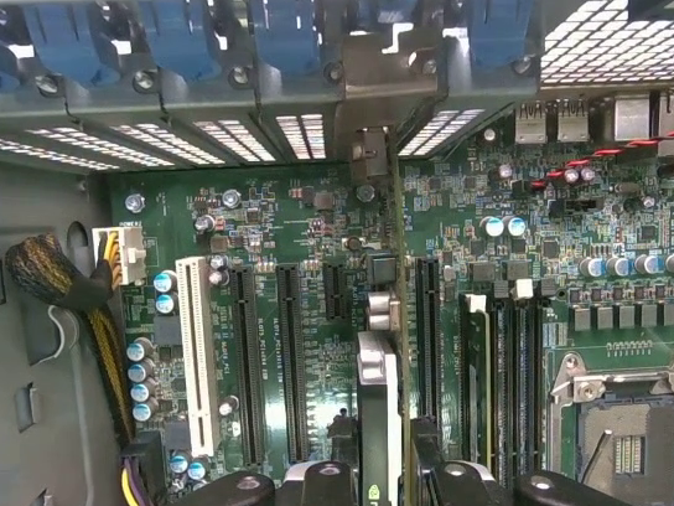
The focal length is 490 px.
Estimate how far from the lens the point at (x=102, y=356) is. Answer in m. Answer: 0.207 m.
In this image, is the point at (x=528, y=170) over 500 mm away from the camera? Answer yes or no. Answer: No.
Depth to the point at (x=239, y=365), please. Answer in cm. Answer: 22.1 cm.
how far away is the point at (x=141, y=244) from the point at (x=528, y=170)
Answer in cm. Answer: 17.4 cm.
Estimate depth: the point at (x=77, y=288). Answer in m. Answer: 0.156 m.
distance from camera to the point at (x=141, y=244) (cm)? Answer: 21.6 cm.
